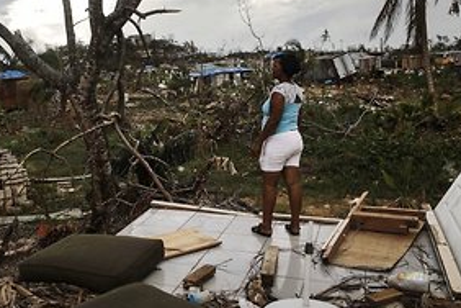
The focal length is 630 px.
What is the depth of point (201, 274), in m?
5.109
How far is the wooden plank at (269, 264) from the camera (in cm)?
506.2
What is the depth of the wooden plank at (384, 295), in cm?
450.8
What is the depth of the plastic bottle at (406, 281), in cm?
457.8
